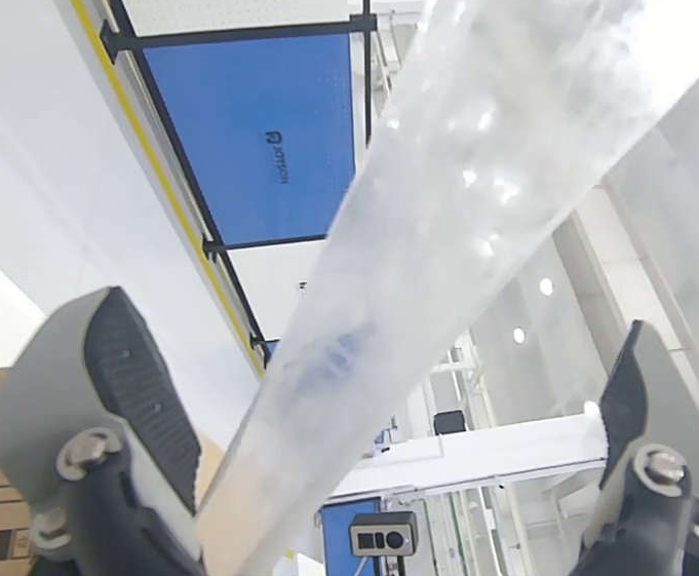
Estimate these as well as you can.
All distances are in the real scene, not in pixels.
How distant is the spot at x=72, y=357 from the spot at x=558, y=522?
Around 9.37 m.
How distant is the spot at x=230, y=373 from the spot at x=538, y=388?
Around 5.91 m.
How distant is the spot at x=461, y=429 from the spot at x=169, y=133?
Around 6.67 m.
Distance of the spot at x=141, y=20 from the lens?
I'd say 2.17 m.
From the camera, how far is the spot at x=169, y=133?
2.68 m from the camera.
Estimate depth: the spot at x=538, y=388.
It's about 8.06 m away.
